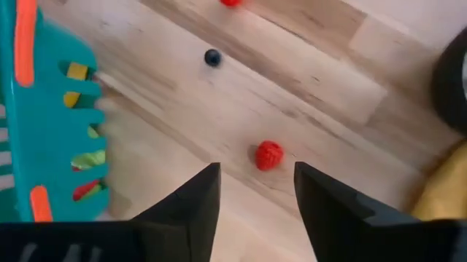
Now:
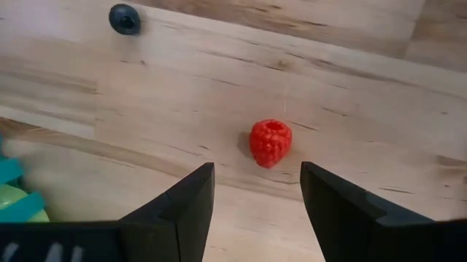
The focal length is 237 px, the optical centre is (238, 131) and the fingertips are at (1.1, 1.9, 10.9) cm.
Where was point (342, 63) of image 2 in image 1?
[325, 125]
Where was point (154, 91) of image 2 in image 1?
[210, 102]
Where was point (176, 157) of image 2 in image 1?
[206, 147]
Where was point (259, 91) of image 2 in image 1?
[272, 123]
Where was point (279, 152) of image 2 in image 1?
[273, 163]
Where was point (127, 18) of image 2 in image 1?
[214, 57]
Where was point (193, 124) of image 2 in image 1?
[226, 129]
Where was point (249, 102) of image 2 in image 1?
[264, 128]
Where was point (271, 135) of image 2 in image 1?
[271, 149]
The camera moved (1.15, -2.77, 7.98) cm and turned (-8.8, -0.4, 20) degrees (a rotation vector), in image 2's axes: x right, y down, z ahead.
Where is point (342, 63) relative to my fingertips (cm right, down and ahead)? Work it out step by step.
In image 1: (325, 125)
Lens distortion: small
With the camera's turn undone = (325, 125) rotated by (8.8, 0.4, -20) degrees = (315, 58)
Shift in x = 315 - 342 = -27 px
Pixels from centre = 315 - 238 = 77 px
Depth = (focal length * move right - pixels from centre * move ahead) / shift = (237 * 1.15 - 77 * 7.98) / (-27) = (272.55 - 614.46) / (-27) = -341.91 / (-27) = 12.7 cm
Right of the camera = (x - centre x) * depth / focal length = (342 - 238) * 12.7 / 237 = 5.6 cm
Down from the camera = (y - centre y) * depth / focal length = (63 - 131) * 12.7 / 237 = -3.6 cm
Offset = (right, down, depth) - fingertips = (5.6, -3.6, 12.7) - (1.1, 1.9, 10.9) = (4.5, -5.5, 1.8) cm
Between the fingers? no
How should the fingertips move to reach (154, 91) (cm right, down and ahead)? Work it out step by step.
In image 1: (210, 102)
Lens distortion: small
With the camera's turn undone = (210, 102) rotated by (8.8, 0.4, -20) degrees = (196, 76)
Shift in x = 196 - 154 = 42 px
Pixels from centre = 196 - 238 = -42 px
Depth = (focal length * move right - pixels from centre * move ahead) / shift = (237 * 1.15 - (-42) * 7.98) / 42 = (272.55 - (-335.16)) / 42 = 607.71 / 42 = 14.5 cm
Right of the camera = (x - centre x) * depth / focal length = (154 - 238) * 14.5 / 237 = -5.1 cm
Down from the camera = (y - centre y) * depth / focal length = (91 - 131) * 14.5 / 237 = -2.4 cm
Offset = (right, down, depth) - fingertips = (-5.1, -2.4, 14.5) - (1.1, 1.9, 10.9) = (-6.2, -4.3, 3.6) cm
Between the fingers? no
